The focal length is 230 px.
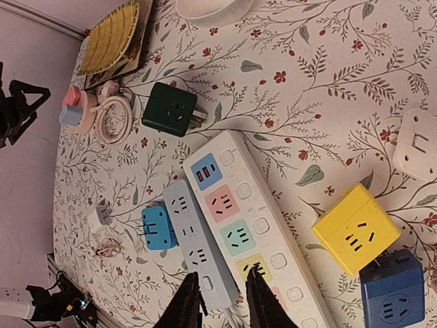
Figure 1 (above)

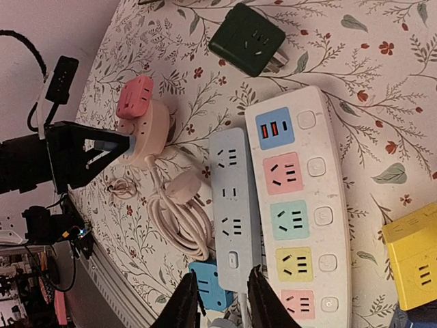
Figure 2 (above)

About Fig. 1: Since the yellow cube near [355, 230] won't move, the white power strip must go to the right in the image to meet it.
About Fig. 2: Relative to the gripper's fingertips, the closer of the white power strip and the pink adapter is the white power strip.
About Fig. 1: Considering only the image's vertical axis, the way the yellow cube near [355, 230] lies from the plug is down.
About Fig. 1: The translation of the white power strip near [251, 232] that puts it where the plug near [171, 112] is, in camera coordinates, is 9.2 centimetres to the left, 13.4 centimetres up and 3.4 centimetres forward.
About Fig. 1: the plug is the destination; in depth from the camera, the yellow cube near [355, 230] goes farther
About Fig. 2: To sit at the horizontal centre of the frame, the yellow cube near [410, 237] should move left.
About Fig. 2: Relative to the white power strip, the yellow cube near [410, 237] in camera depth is closer.
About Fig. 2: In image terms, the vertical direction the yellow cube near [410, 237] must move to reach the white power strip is up.
